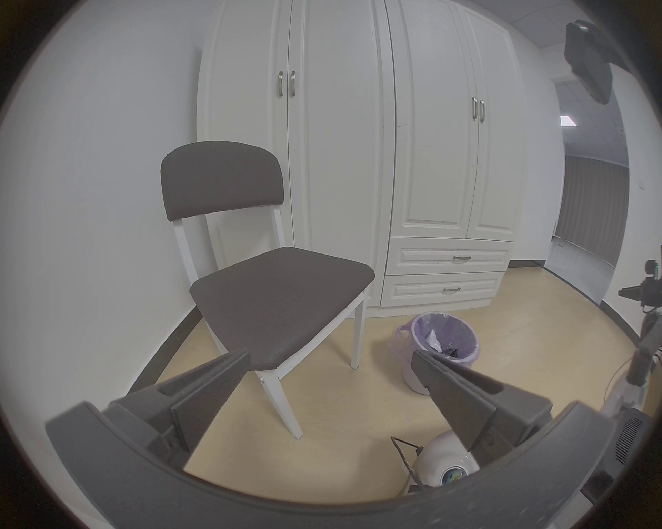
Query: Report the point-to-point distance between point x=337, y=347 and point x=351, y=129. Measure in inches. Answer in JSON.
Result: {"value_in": 34.8}
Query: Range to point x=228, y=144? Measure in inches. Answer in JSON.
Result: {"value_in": 16.4}
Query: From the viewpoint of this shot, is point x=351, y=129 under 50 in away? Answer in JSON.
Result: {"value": true}
